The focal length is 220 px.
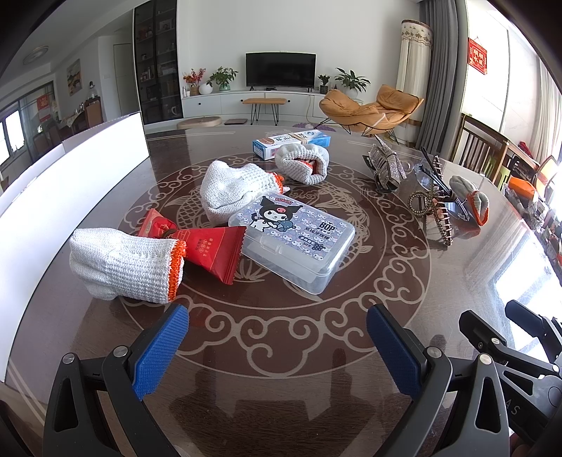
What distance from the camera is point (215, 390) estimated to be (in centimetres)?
10.7

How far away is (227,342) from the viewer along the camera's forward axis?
0.131 m

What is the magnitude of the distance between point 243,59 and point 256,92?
538 mm

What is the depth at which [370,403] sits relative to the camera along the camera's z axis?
9.8 cm

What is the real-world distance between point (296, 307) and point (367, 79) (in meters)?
3.073

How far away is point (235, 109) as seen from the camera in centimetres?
249.7

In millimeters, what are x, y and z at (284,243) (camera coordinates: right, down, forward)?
(7, 0, 154)

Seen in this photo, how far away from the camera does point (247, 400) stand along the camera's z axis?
0.339ft

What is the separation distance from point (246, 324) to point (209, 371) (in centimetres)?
4.2

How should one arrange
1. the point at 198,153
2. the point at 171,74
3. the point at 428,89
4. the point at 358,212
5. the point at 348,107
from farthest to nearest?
the point at 171,74 > the point at 428,89 > the point at 348,107 > the point at 198,153 > the point at 358,212

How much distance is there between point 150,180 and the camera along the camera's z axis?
29.0cm

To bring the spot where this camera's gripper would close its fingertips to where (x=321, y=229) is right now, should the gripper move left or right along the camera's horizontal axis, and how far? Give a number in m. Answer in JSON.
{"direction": "right", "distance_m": 0.035}

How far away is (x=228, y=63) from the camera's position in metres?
2.100

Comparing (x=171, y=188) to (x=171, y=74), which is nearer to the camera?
(x=171, y=188)

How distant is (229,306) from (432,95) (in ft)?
10.245

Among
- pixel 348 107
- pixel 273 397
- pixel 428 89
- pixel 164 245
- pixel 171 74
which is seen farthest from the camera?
pixel 171 74

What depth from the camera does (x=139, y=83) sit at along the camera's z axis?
2.237 meters

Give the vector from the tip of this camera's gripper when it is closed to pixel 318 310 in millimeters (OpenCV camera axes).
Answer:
(32, 14, 19)

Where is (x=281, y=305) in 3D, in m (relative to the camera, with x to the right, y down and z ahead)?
(0.005, 0.044, 0.152)

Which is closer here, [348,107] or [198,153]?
[198,153]

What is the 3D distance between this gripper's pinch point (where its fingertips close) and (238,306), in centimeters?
3.5

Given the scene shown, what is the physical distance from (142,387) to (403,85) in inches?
124.47

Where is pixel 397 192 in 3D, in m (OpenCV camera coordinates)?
(0.181, -0.076, 0.278)

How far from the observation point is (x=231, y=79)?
7.419 feet

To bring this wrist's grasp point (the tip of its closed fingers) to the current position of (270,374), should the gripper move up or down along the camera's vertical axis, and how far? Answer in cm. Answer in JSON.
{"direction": "down", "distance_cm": 4.6}

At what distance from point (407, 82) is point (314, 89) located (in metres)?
1.264

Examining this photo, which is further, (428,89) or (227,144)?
(428,89)
